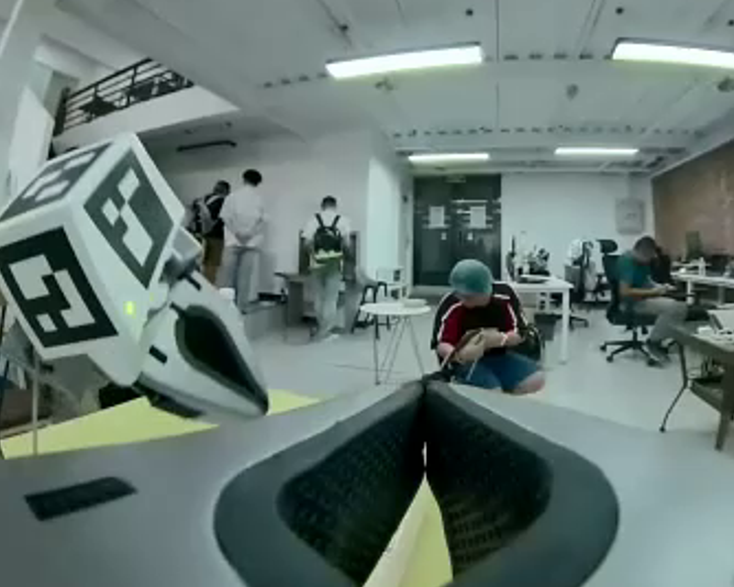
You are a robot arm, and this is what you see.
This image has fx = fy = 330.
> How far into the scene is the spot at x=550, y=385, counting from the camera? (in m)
2.46
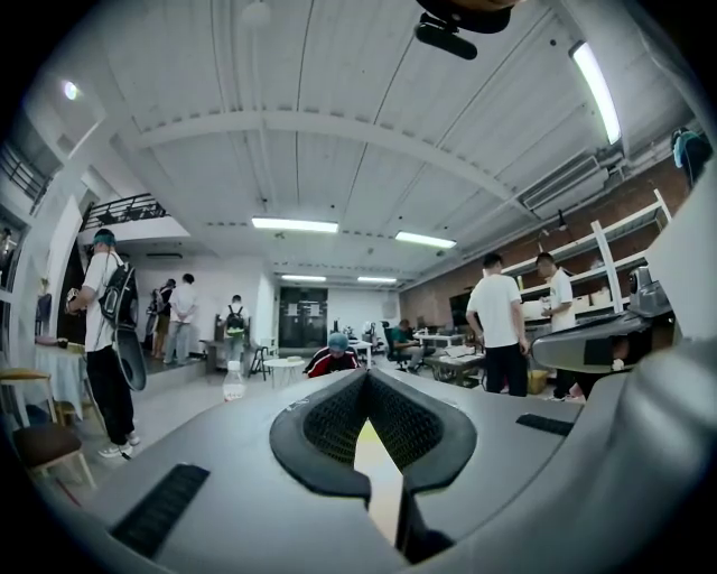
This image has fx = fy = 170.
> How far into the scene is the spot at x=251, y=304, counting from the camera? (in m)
3.47
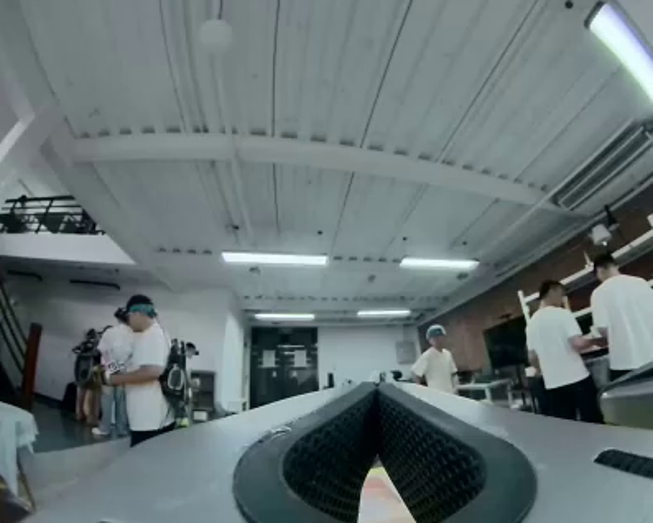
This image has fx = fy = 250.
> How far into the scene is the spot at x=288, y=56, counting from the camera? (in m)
1.37
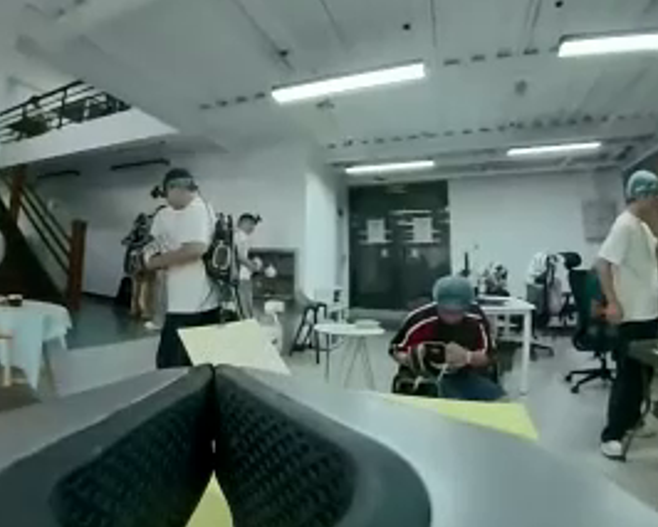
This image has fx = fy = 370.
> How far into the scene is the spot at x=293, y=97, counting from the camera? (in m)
2.84
